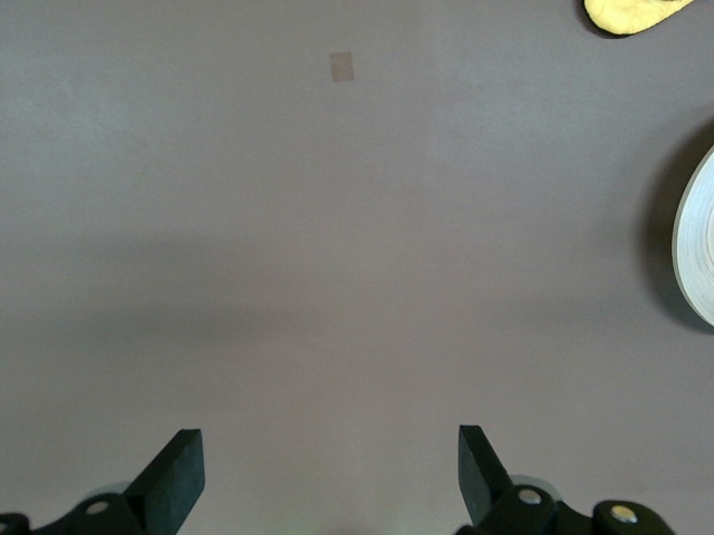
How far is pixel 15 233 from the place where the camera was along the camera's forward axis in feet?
1.626

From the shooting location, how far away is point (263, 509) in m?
0.604

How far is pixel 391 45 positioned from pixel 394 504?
59.8 centimetres

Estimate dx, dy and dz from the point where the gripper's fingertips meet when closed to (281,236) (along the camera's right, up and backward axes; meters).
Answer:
(-0.083, 0.104, -0.348)

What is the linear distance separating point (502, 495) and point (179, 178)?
48.1 cm

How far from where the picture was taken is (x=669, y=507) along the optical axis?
641 millimetres

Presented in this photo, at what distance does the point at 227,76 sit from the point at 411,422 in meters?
0.483

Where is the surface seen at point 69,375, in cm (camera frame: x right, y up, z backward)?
(-36.7, -13.0, -54.1)

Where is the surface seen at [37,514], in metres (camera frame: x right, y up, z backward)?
(-0.440, -0.330, -0.587)

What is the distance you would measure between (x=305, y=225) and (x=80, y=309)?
293mm

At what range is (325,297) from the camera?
1.747 ft

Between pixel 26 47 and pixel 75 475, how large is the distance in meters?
0.525

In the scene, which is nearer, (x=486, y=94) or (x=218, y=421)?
(x=486, y=94)

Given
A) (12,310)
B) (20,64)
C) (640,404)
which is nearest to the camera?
(20,64)

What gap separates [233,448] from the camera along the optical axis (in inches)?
22.77

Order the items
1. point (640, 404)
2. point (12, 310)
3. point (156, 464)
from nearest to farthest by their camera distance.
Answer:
1. point (156, 464)
2. point (12, 310)
3. point (640, 404)

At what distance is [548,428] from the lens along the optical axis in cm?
59.7

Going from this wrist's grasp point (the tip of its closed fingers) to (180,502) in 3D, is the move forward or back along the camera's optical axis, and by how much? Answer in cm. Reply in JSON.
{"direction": "back", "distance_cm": 3.2}

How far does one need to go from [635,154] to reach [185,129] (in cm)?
52.4

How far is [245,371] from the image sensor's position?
1.811ft

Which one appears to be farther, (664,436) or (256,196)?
(664,436)

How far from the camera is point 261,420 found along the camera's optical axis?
0.570m

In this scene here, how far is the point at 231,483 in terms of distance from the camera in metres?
0.591

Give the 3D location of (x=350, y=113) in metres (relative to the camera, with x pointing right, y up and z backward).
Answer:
(-0.011, 0.178, -0.482)

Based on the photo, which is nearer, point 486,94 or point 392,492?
point 486,94

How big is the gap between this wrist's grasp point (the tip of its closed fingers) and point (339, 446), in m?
0.457

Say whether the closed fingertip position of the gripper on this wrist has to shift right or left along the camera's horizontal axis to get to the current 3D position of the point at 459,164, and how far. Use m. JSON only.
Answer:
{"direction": "right", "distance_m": 0.125}
